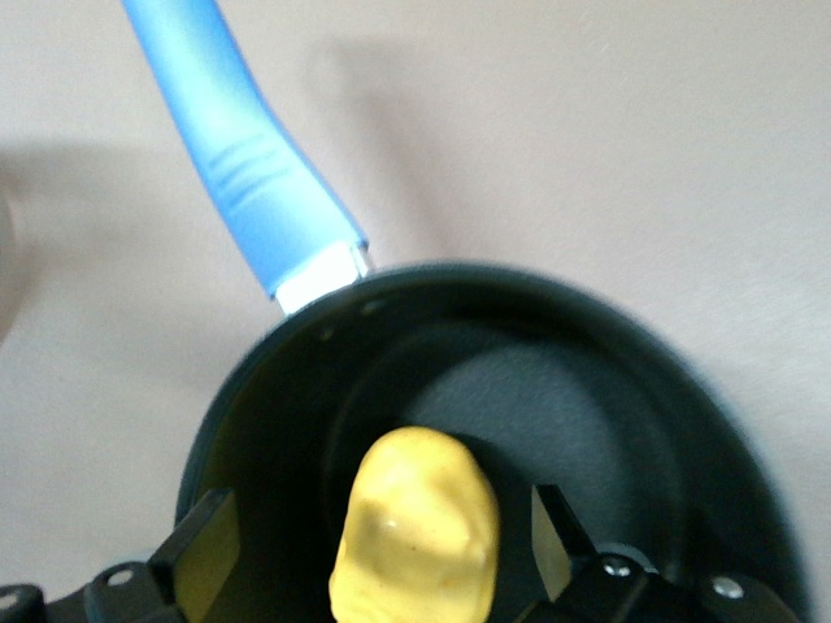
**With a tolerance of 0.03 m, is the gripper pointed at the pot @ (544, 428)? (yes/no)**
No.

**Does the TCP fall short of the pot @ (544, 428) after 0.1 m along its heading? (yes/no)**
No.

